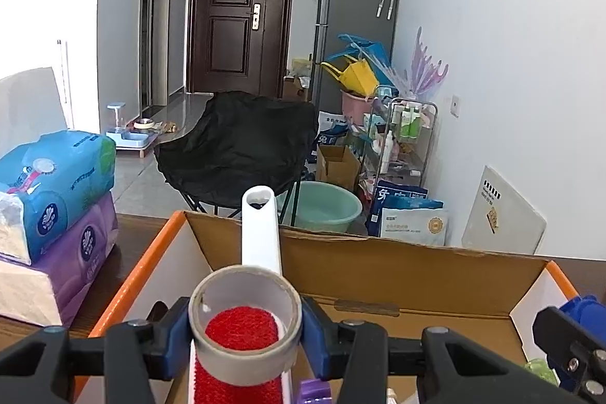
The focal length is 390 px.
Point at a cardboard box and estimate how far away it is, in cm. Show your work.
Location: (337, 167)
Edge pixels: (317, 161), (358, 171)
Apparent size = sqrt((358 - 317)^2 + (171 - 161)^2) = 42 px
True size: about 22.8 cm
Distance = focal length * true size / apparent size = 390 * 22.8 / 42 = 211.7 cm
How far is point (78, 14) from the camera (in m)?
2.10
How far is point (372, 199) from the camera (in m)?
1.78
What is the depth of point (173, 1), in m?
3.56
